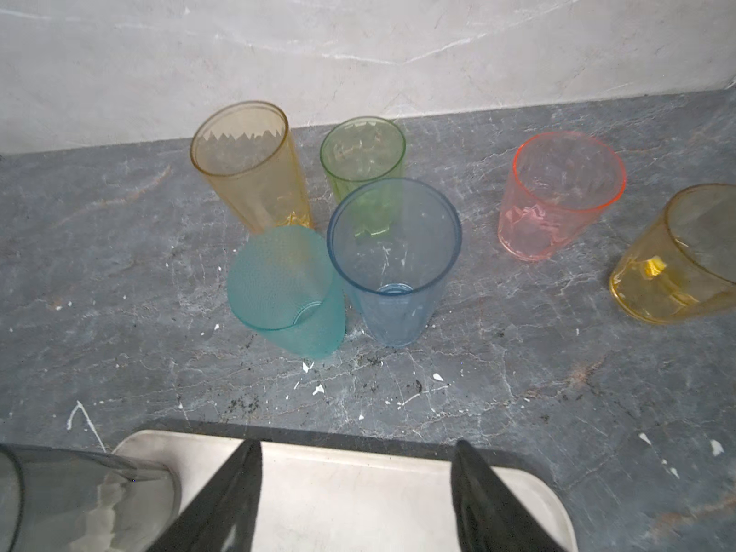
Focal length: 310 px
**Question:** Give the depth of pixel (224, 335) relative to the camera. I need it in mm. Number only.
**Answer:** 323

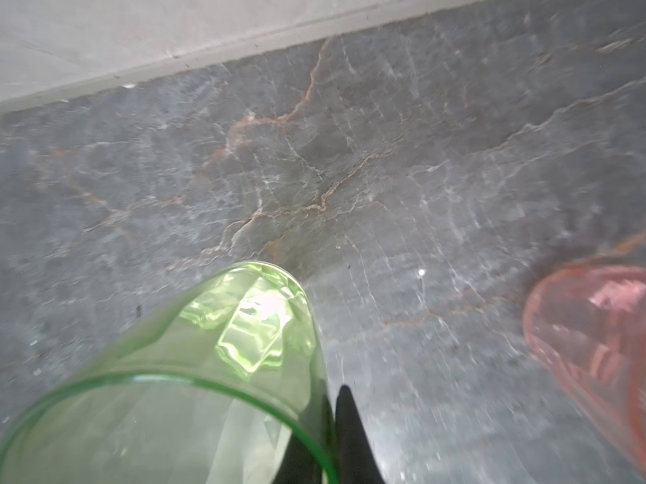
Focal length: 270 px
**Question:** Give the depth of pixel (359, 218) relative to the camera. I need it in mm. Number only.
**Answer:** 189

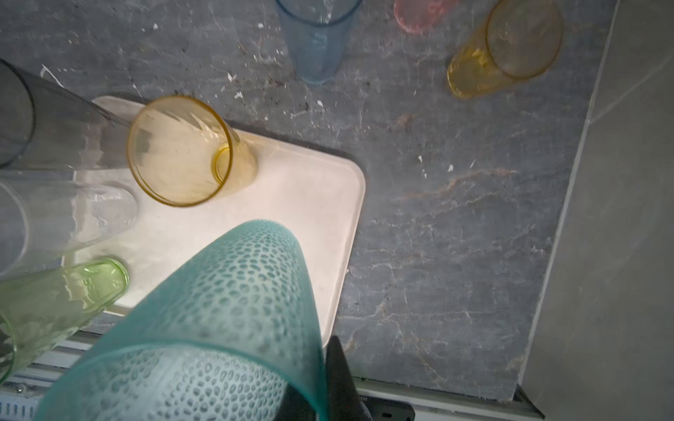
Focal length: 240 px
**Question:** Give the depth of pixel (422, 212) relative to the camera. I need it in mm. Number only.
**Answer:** 348

